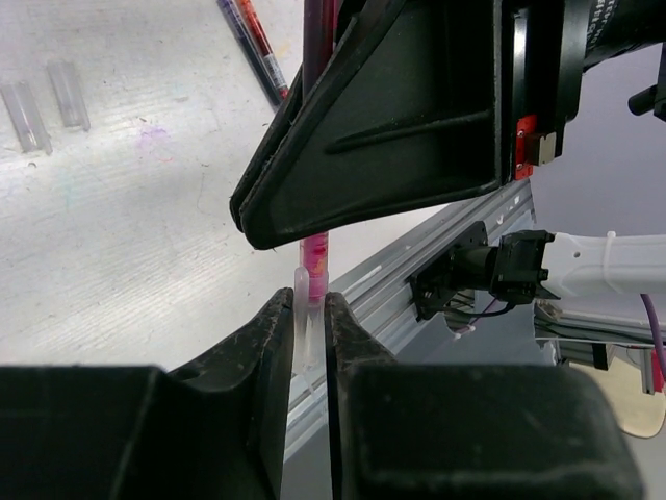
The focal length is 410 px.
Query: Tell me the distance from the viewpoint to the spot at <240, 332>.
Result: 103 millimeters.
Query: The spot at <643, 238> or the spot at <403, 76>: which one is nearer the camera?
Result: Closer: the spot at <403, 76>
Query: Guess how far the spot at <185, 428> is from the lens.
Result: 47 millimeters or so.
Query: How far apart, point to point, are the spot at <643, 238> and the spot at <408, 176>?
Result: I get 399 millimeters.
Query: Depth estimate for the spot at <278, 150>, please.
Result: 115 millimeters.
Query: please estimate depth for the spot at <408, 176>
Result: About 129 millimeters from the camera.
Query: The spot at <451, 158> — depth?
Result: Roughly 131 millimeters from the viewpoint.
